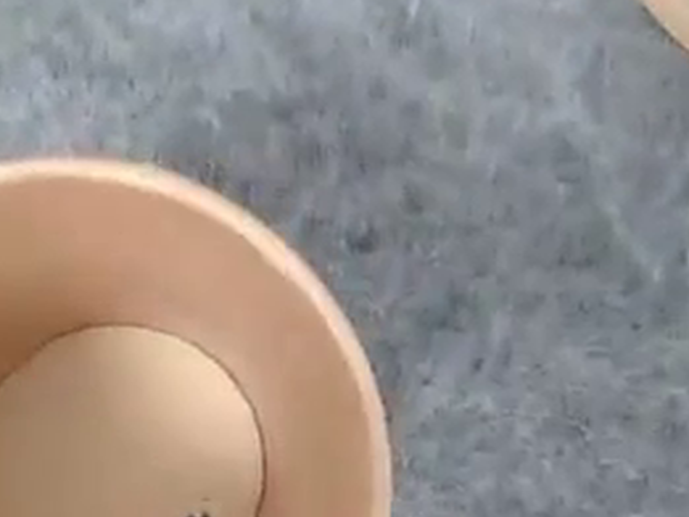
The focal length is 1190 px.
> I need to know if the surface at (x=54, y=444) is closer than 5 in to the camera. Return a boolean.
False
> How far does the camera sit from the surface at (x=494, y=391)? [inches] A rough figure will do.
9
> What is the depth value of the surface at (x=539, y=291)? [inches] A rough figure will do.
9
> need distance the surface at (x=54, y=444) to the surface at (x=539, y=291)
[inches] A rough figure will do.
4
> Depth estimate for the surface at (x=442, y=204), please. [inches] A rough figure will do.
9
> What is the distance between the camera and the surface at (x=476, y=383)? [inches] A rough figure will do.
9
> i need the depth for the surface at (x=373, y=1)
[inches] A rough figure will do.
9
